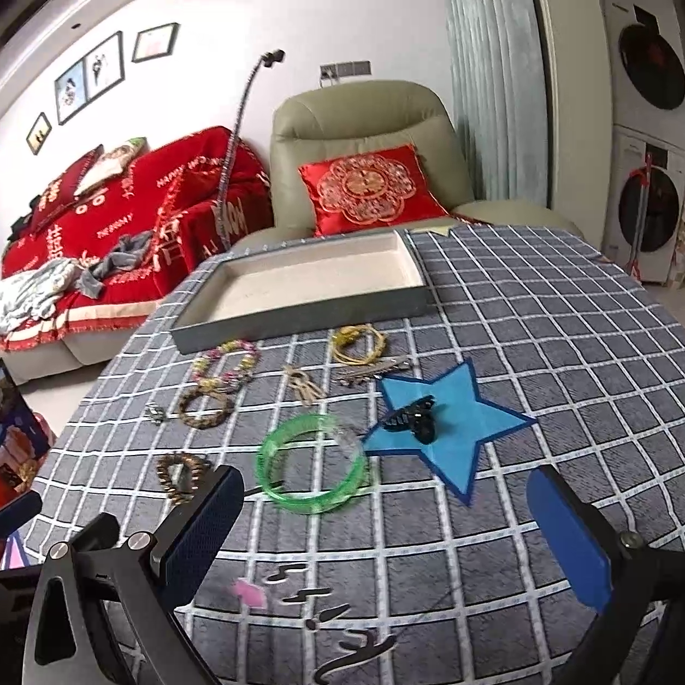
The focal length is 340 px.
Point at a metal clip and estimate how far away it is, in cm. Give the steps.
Position in the image: (376, 371)
Endpoints: (337, 382), (410, 361)
Apparent size = √((410 − 337)² + (382 − 361)²) = 76 px
Real size ≈ 6.5 cm
Depth = focal length × real size / apparent size = 340 × 6.5 / 76 = 29.1 cm
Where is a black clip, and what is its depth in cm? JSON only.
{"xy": [415, 418], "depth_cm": 22.5}
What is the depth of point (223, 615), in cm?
13.8
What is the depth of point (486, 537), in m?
0.170
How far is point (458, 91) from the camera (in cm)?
119.3
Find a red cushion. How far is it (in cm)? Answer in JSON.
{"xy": [379, 188], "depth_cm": 94.6}
